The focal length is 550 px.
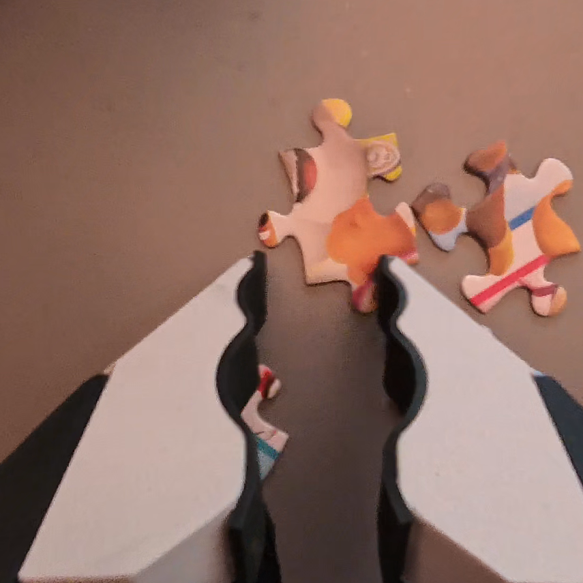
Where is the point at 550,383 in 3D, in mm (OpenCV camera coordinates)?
(44, 16, 88)

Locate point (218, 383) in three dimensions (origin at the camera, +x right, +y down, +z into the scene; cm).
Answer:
(-1.2, 1.6, 9.2)

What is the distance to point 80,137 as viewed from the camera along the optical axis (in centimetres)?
16.0

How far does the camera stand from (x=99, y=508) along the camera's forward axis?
7.1cm

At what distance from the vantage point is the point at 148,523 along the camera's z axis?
6.9 centimetres

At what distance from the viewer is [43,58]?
16.1 centimetres

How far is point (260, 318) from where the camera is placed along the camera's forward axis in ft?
0.421

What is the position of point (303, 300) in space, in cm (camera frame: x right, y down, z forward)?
(0.4, 0.3, 15.5)

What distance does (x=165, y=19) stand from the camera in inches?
6.32

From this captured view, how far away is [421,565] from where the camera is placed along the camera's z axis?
0.068 meters

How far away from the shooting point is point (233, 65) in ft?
0.522

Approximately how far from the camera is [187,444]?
8.0cm
